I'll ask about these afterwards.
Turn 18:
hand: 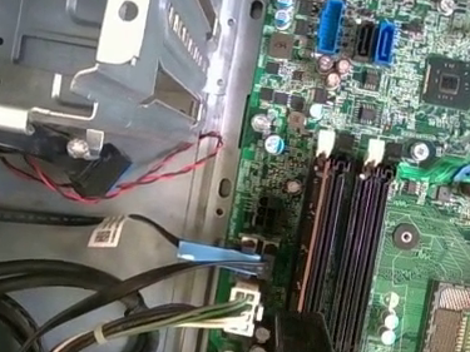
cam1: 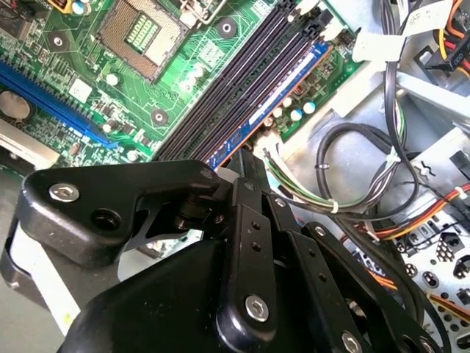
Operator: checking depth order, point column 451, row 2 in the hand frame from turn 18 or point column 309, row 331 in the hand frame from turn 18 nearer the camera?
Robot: point column 309, row 331 in the hand frame from turn 18
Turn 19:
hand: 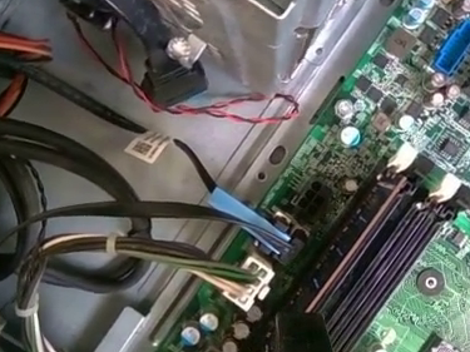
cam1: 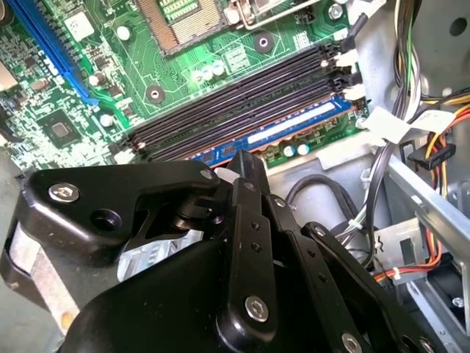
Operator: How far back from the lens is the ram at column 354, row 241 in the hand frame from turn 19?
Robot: approximately 17.4 centimeters
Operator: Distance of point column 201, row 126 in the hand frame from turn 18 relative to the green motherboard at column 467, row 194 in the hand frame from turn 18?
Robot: approximately 12.3 centimeters
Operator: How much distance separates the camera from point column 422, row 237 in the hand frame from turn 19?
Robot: approximately 20.1 centimeters
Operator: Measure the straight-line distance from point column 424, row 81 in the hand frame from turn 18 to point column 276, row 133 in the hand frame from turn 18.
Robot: approximately 7.0 centimeters
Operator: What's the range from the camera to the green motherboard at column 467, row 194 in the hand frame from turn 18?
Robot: approximately 21.6 centimeters
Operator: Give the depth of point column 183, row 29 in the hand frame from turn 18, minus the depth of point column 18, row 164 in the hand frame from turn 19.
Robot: -4.2 centimeters
